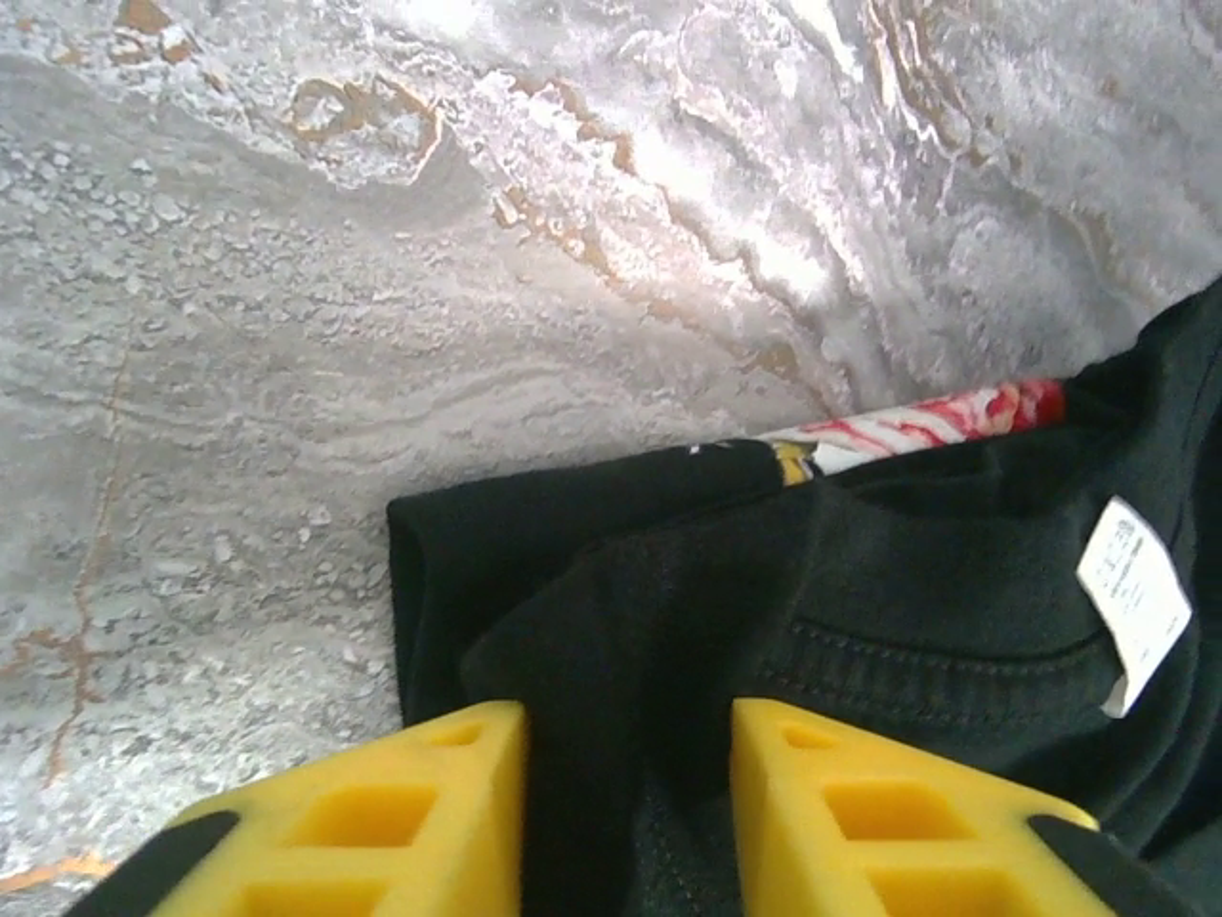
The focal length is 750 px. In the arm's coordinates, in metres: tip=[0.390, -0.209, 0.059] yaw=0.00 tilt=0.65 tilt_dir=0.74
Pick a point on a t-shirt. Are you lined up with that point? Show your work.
T-shirt: at (917, 574)
Where the gripper would land if it went straight down: (630, 741)
Gap right in the picture ≈ 0.041 m
Gap up in the picture ≈ 0.019 m
Picture right, in the arm's axes = (cos(yaw), sin(yaw)) = (cos(0.00), sin(0.00)) = (1.000, 0.000)
Picture up, in the arm's axes = (-sin(yaw), cos(yaw)) = (0.000, 1.000)
Move = gap right × picture right + gap up × picture up = 0.041 × (1.000, 0.000) + 0.019 × (0.000, 1.000) = (0.041, 0.019) m
Goal = tip + move = (0.390, -0.209) + (0.041, 0.019) = (0.431, -0.190) m
Distance to move = √(0.041² + 0.019²) = 0.045 m
Lined up (within 0.02 m)? 0.045 ≥ 0.02, so no
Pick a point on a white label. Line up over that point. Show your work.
White label: at (1131, 593)
Where the gripper would land if it went straight down: (630, 741)
Gap right in the picture ≈ 0.081 m
Gap up in the picture ≈ 0.014 m
Picture right, in the arm's axes = (cos(yaw), sin(yaw)) = (cos(0.00), sin(0.00)) = (1.000, 0.000)
Picture up, in the arm's axes = (-sin(yaw), cos(yaw)) = (0.000, 1.000)
Move = gap right × picture right + gap up × picture up = 0.081 × (1.000, 0.000) + 0.014 × (0.000, 1.000) = (0.081, 0.014) m
Goal = tip + move = (0.390, -0.209) + (0.081, 0.014) = (0.471, -0.195) m
Distance to move = √(0.081² + 0.014²) = 0.082 m
Lined up to begin with (within 0.02 m)? 0.082 ≥ 0.02, so no
